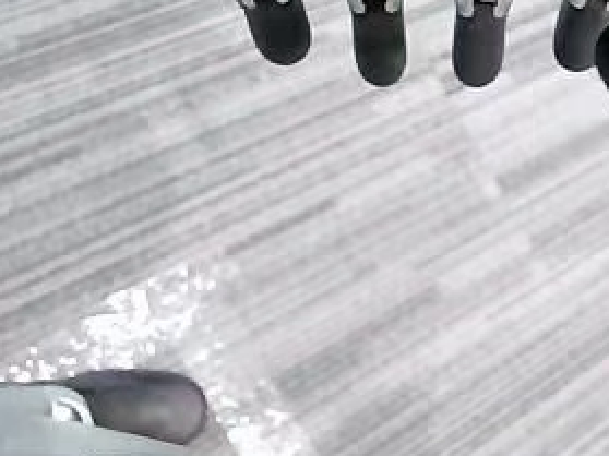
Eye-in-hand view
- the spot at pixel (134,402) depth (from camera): 51.6 cm
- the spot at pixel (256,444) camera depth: 55.4 cm
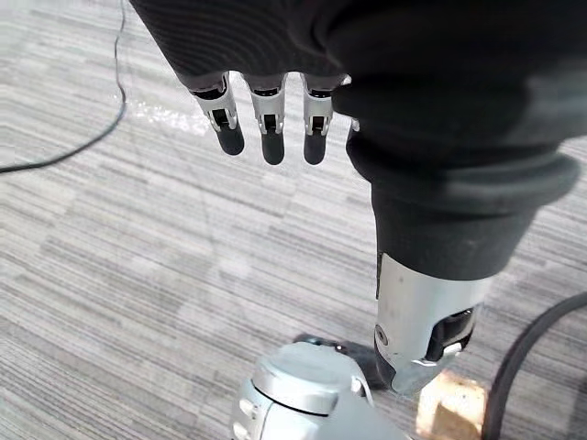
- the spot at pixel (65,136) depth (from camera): 73.3 cm
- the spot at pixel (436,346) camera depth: 10.6 cm
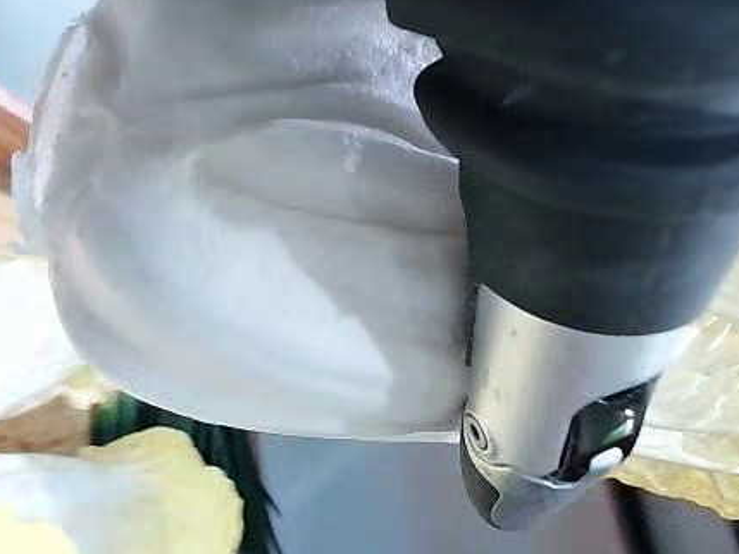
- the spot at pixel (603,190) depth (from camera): 7.1 cm
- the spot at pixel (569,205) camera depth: 7.5 cm
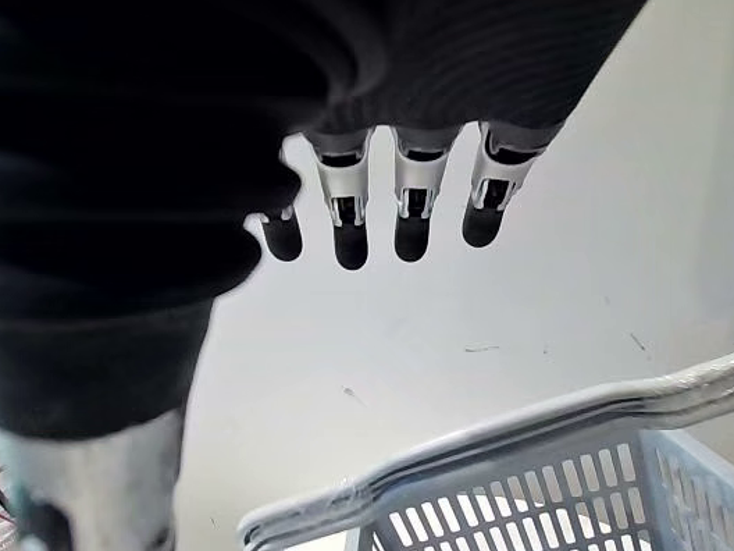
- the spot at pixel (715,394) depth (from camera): 17.8 cm
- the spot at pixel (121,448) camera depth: 6.5 cm
